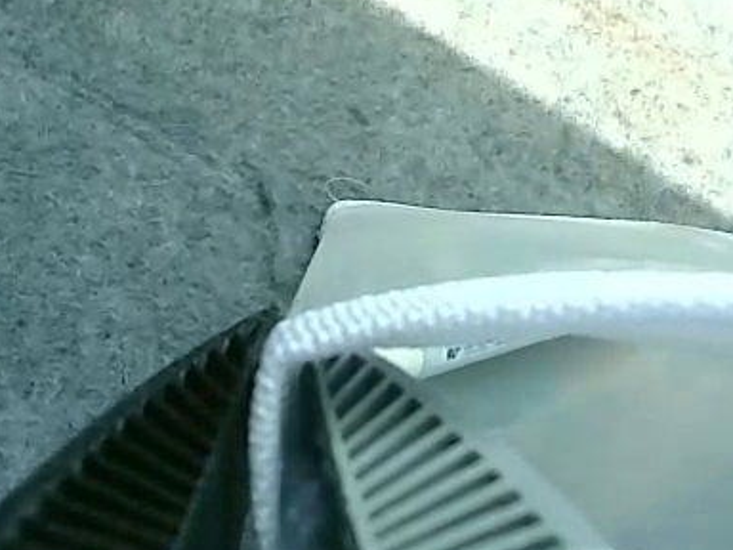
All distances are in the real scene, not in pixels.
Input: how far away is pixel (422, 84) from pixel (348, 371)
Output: ~8.7 inches
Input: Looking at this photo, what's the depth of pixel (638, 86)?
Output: ~13.2 inches
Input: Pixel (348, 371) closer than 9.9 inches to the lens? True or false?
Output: True
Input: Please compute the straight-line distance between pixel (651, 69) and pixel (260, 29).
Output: ~6.0 inches
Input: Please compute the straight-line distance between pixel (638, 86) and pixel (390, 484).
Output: ~10.9 inches
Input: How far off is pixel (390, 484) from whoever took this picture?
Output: ~3.9 inches
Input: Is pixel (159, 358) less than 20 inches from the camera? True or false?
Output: True
